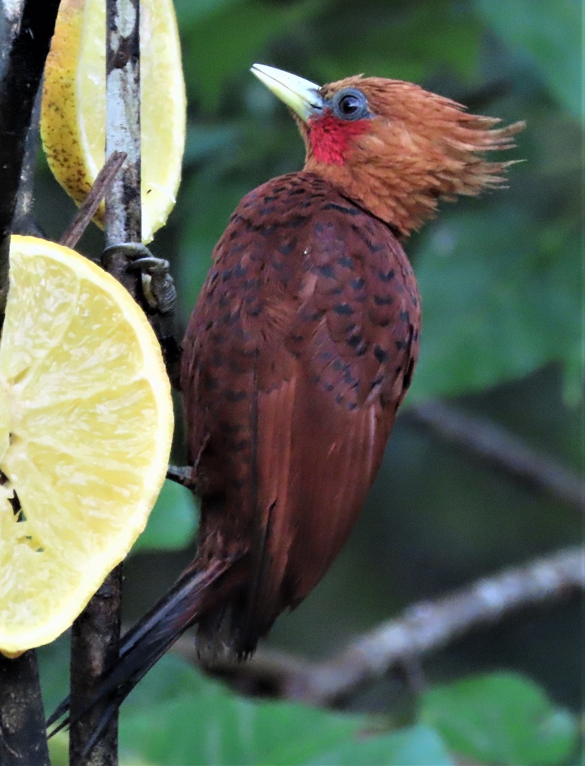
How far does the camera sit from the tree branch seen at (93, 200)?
Approximately 50.0 cm.

